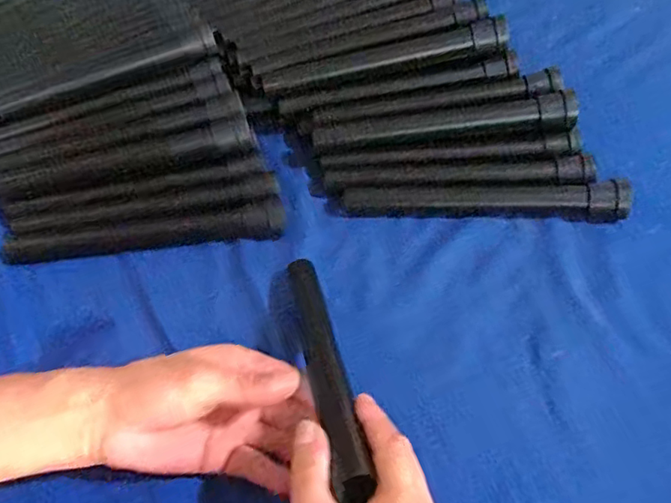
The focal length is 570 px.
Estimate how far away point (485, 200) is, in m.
0.498
